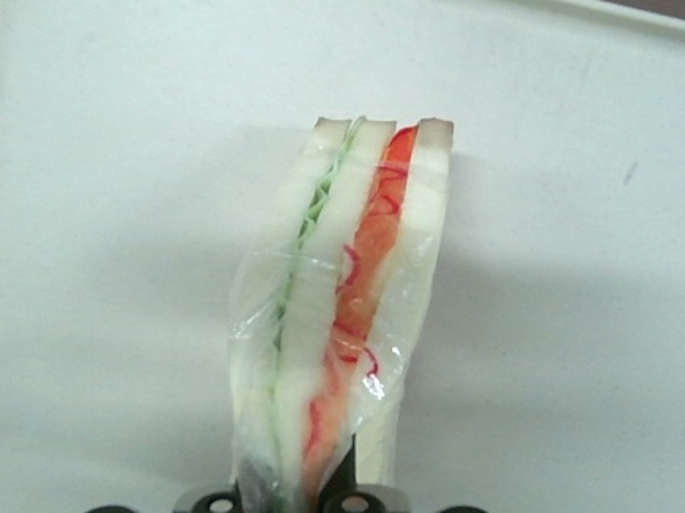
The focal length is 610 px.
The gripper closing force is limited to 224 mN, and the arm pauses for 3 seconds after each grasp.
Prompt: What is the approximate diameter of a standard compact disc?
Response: About 12 centimetres

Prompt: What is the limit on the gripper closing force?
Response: The gripper closing force is limited to 224 mN.

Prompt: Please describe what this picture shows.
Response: A sandwich with green and orange-red fillings, wrapped in clear film, is held at the bottom of the view by a dark gripper in front of a pale surface.

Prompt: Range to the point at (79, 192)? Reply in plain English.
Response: Judging by eye, the point at (79, 192) is 9.3 inches from the camera.

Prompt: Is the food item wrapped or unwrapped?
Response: It is wrapped in clear plastic film.

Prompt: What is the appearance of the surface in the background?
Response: The background is a plain, pale, whitish surface.

